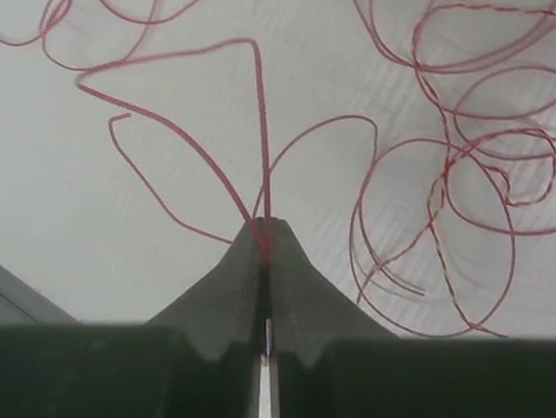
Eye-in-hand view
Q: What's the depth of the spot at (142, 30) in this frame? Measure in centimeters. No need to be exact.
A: about 29 cm
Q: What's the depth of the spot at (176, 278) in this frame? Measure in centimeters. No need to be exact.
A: about 31 cm
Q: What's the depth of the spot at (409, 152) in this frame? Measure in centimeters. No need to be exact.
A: about 25 cm
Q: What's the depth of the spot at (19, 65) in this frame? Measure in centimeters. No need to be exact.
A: about 32 cm
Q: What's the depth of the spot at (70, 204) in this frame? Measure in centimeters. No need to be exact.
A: about 33 cm
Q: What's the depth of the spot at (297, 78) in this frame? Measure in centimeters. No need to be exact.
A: about 27 cm
